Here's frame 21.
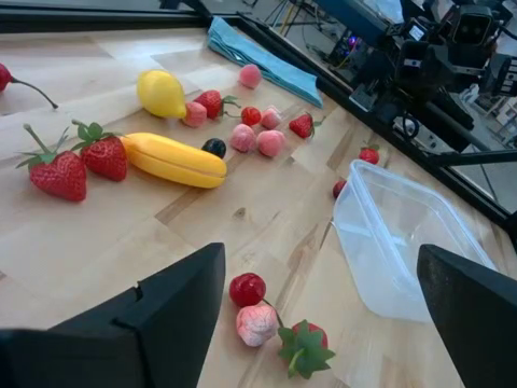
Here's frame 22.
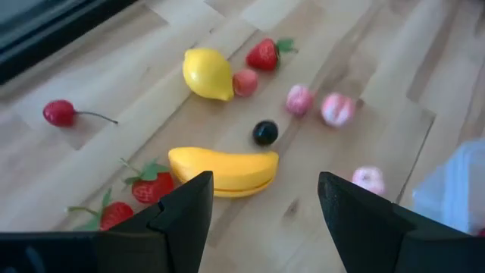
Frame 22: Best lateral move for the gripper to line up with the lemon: left.
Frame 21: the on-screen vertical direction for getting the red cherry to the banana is up
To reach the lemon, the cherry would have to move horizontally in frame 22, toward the right.
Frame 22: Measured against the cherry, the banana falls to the right in the image.
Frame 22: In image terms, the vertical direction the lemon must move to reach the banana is down.
